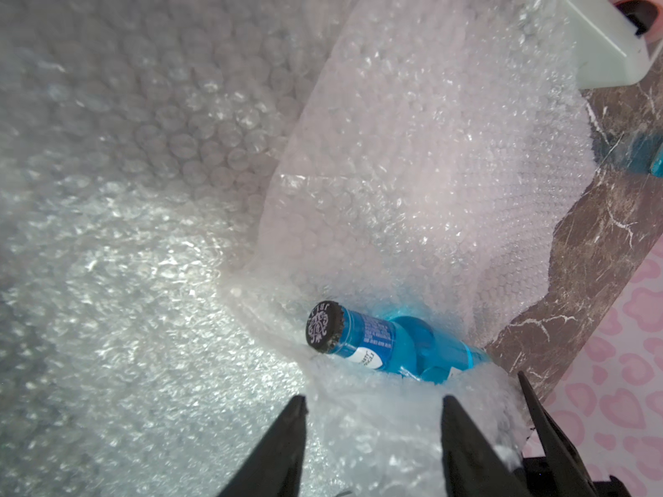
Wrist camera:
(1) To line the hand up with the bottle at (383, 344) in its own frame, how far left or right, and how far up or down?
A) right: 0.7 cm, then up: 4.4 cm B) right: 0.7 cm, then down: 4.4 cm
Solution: B)
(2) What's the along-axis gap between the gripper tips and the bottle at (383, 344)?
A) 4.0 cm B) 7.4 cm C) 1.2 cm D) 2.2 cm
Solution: B)
